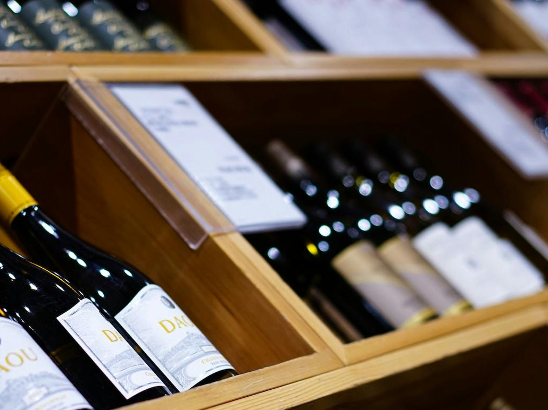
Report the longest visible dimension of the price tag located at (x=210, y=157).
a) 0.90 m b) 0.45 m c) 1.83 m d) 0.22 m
d) 0.22 m
